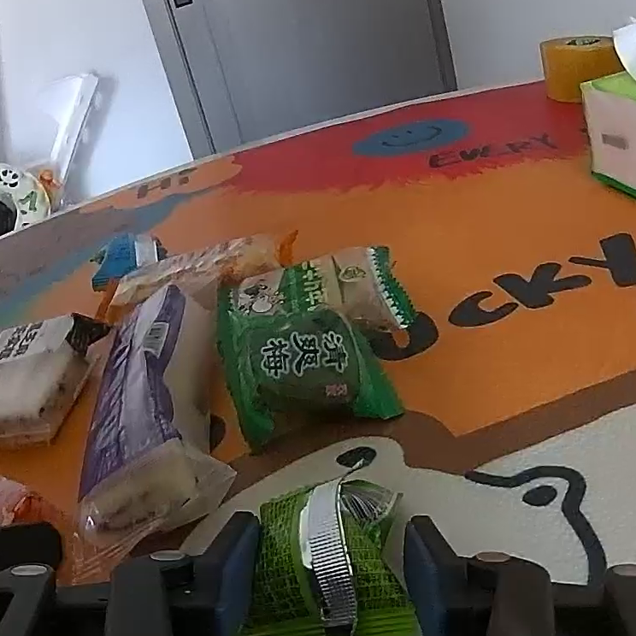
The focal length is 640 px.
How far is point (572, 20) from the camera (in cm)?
109.0
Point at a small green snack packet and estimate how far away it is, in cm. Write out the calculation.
Location: (294, 366)
Edge pixels: (225, 373), (366, 339)
Span in the image = √((366 - 225)² + (373 - 339)²) = 145 px
Real span ≈ 5.0 cm
Depth = focal length · real span / span in the image = 640 · 5.0 / 145 = 22.1 cm
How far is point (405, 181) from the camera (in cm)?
40.5
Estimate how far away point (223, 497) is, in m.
0.21
